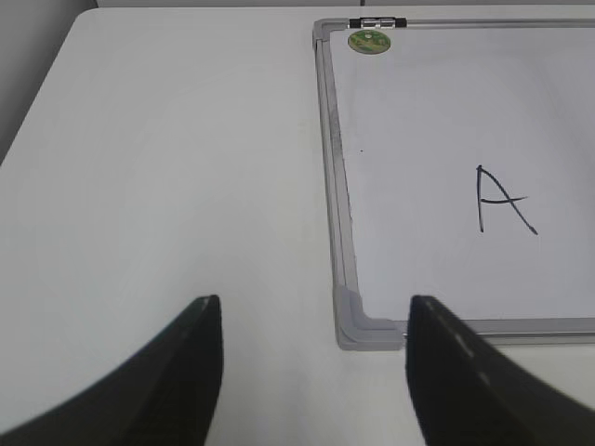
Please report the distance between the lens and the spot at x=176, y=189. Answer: About 44.2 centimeters.
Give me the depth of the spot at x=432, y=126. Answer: About 49.3 centimeters.
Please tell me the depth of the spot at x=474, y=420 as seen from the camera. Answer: About 7.7 centimeters.
